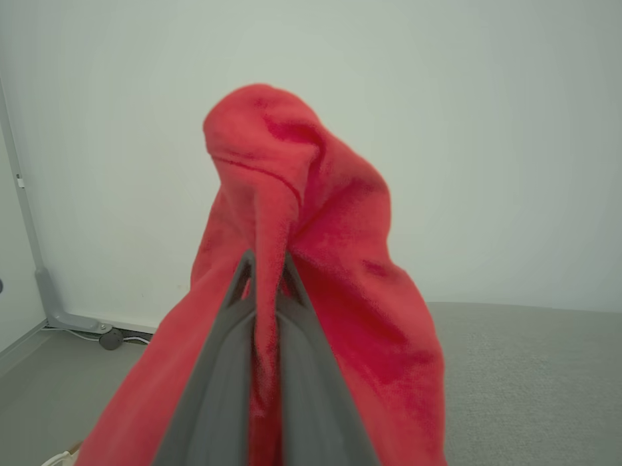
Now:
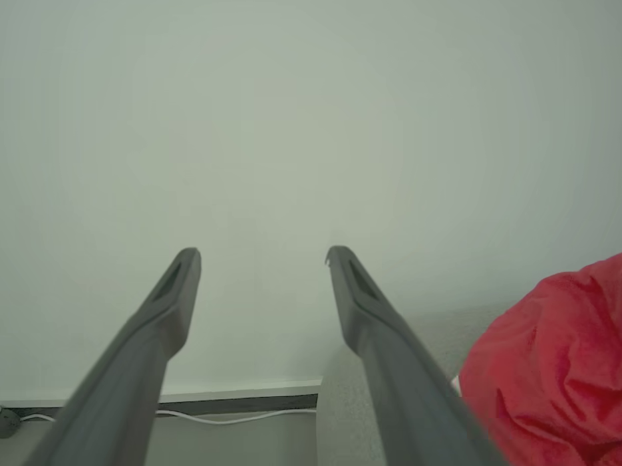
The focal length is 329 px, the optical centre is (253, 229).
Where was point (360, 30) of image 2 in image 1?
[441, 100]
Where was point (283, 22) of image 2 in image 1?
[388, 88]
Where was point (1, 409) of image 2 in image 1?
[112, 327]
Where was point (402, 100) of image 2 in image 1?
[463, 151]
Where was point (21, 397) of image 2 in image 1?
[128, 322]
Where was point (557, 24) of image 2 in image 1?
[587, 115]
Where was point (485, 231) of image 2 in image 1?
[514, 257]
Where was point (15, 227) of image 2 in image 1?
[168, 193]
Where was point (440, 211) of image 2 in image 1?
[480, 236]
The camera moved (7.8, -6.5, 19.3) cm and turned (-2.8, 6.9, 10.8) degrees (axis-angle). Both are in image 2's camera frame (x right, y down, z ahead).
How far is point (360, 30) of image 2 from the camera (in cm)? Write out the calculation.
Same point in image 1: (441, 100)
Lens distortion: small
Without the rotation = (441, 100) rotated by (2.8, -6.9, -10.8) degrees = (368, 60)
Parallax in y = 60 - 30 = 30 px
Pixels from centre = 60 - 229 = -169 px
Depth = (focal length * move down - pixels from centre * move ahead) / parallax = (329 * (-6.5) - (-169) * 19.3) / 30 = (-2138.5 - (-3261.7)) / 30 = 1123.2 / 30 = 37.4 cm
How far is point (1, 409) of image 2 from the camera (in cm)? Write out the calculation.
Same point in image 1: (112, 327)
Lens distortion: too large to triangulate
Depth by eye: about 63.0 cm
